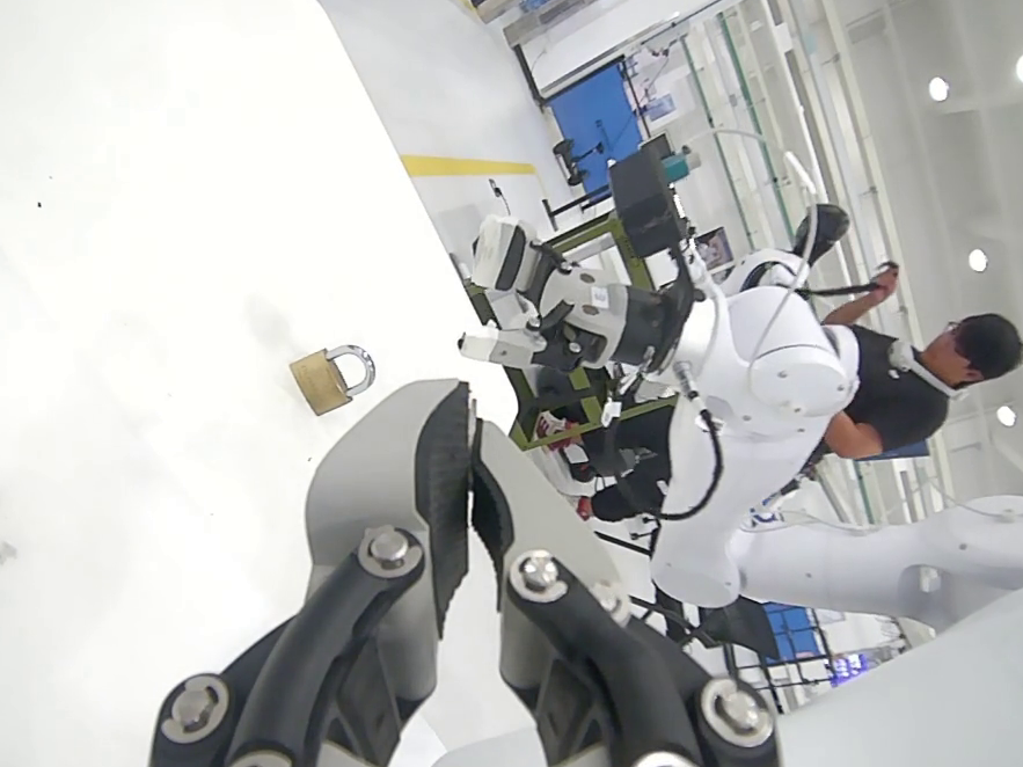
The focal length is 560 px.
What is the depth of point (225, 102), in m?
0.440
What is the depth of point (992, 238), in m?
4.149
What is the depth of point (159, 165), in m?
0.360
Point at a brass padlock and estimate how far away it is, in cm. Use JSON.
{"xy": [315, 373], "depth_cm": 41.2}
